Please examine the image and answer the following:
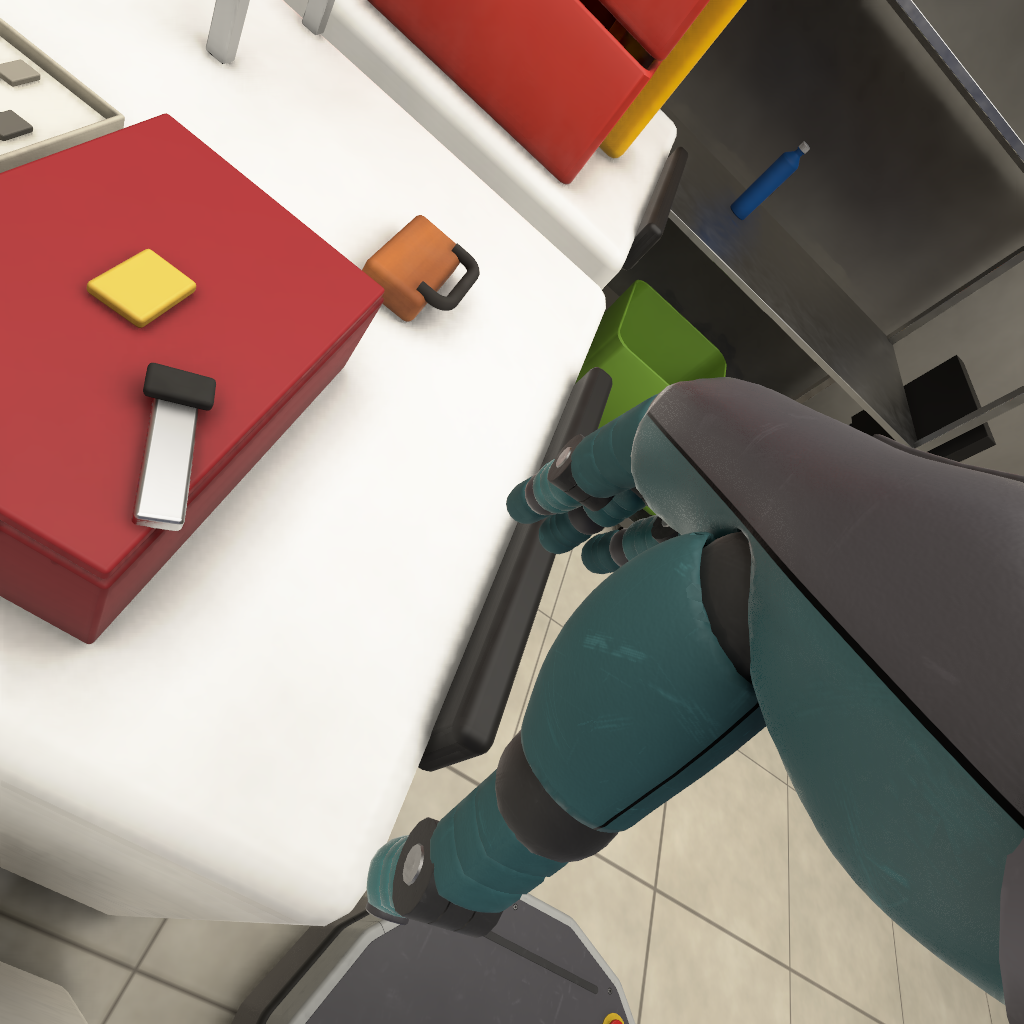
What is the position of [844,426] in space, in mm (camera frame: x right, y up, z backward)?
(50, 13, -92)

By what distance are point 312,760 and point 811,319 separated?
193.1cm

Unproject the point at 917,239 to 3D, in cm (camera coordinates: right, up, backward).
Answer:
(138.0, 92.8, -209.5)

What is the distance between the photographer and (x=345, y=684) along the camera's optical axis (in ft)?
1.001

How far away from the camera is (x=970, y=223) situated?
2.021 meters

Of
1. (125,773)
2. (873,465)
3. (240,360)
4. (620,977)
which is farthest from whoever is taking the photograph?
(620,977)

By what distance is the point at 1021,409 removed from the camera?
237.8 centimetres

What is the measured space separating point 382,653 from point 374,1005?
2.284ft

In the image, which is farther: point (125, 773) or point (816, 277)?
point (816, 277)

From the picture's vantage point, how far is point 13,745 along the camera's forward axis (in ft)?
0.749

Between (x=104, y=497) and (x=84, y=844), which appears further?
(x=84, y=844)

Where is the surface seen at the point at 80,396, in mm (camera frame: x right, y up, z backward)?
(-157, 42, -224)

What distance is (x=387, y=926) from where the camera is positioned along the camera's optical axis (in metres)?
0.807

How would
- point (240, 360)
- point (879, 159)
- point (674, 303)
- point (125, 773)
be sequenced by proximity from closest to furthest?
point (125, 773)
point (240, 360)
point (879, 159)
point (674, 303)

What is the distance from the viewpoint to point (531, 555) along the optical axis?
1.283ft

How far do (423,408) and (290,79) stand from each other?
1.068 ft

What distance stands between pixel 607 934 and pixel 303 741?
1260 millimetres

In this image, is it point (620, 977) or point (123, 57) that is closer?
point (123, 57)

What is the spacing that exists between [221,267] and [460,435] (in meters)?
0.186

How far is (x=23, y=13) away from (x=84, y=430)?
35.9cm

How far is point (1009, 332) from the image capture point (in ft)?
7.241

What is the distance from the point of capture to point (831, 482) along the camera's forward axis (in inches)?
2.88

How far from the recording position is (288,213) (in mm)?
331
